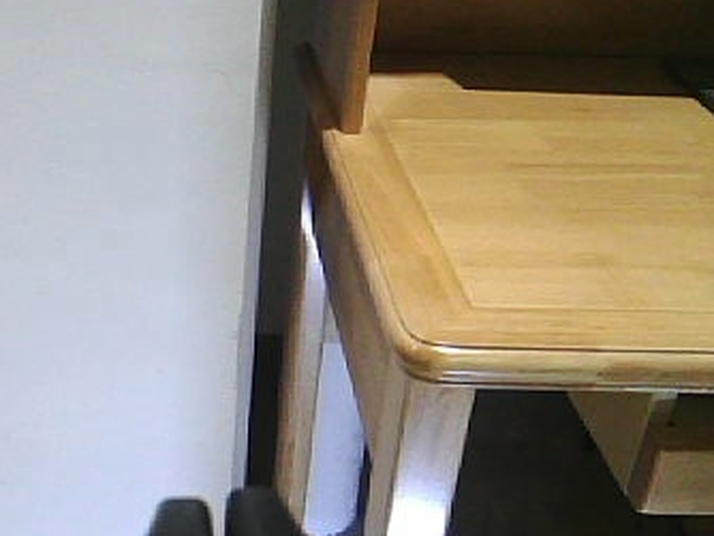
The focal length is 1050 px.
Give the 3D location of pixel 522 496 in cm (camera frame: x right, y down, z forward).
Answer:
(24.4, 34.2, 162.0)

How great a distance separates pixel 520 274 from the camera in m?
0.625

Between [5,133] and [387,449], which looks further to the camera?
[5,133]

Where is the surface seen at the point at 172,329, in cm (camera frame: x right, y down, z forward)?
(-14.9, 5.0, 84.7)

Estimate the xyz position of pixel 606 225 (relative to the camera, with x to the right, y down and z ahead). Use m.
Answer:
(0.154, -0.026, 0.693)

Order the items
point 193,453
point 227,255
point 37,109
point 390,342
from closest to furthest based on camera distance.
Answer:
1. point 390,342
2. point 37,109
3. point 227,255
4. point 193,453

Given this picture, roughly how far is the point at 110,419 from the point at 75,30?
1.094 feet

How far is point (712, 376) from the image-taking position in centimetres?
57.1

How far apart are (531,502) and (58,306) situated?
97.8 centimetres

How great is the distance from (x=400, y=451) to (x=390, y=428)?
17 millimetres

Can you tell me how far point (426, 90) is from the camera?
2.962 feet

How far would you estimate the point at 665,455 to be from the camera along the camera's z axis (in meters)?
0.606

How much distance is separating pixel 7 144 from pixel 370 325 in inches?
12.46

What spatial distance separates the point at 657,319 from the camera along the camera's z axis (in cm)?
59.5

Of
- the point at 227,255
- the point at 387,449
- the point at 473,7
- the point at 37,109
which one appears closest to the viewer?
the point at 387,449

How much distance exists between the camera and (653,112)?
894 mm

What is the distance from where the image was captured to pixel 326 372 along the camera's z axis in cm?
114.8

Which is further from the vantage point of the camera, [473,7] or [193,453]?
[473,7]

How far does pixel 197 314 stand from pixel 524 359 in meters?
0.360

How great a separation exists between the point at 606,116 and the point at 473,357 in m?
0.390

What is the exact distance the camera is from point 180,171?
78.3cm

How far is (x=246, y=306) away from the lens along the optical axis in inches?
33.49

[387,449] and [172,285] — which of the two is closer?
[387,449]
